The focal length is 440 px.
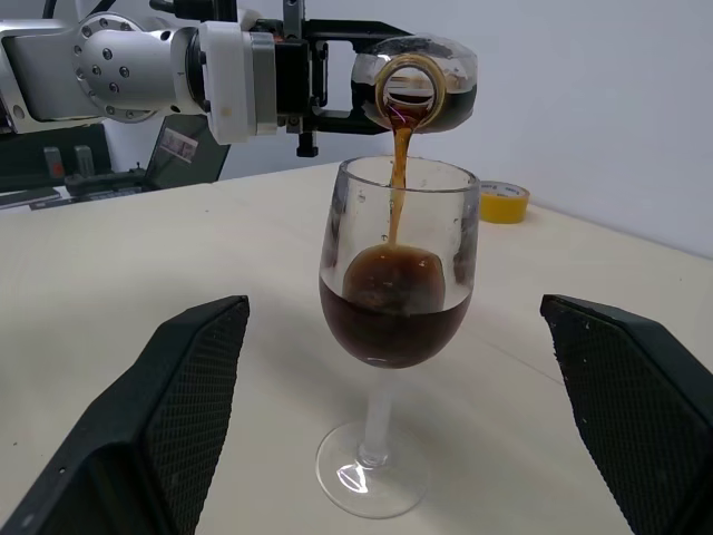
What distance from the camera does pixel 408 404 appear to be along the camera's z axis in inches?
12.04

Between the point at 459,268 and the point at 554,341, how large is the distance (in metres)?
0.092

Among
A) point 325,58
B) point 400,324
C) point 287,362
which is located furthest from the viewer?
point 287,362

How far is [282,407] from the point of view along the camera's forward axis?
29.6 centimetres

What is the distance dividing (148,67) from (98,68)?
31 mm

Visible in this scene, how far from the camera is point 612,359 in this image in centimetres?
7.6

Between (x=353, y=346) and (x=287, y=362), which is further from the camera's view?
(x=287, y=362)

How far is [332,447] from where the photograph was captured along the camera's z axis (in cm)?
26.9

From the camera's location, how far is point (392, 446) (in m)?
0.274

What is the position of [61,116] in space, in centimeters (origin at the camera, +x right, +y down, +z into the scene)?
(-17.1, -9.0, 25.7)

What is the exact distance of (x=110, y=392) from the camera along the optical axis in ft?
0.207

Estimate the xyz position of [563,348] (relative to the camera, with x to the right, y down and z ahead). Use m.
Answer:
(0.045, 0.017, 0.093)

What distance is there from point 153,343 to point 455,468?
237 mm

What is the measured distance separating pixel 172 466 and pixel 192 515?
0.013m

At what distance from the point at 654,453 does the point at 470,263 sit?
0.436ft

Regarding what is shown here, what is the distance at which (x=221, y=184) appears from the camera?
720 mm

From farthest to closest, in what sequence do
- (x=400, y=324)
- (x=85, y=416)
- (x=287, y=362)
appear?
(x=287, y=362)
(x=400, y=324)
(x=85, y=416)

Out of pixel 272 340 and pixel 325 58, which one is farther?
pixel 272 340

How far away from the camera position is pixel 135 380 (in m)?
0.064

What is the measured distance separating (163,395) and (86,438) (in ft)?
0.034

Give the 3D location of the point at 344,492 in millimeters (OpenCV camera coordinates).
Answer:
(-3, 124, 243)

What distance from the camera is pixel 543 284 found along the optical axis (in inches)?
18.75

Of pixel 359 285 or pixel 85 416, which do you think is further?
pixel 359 285
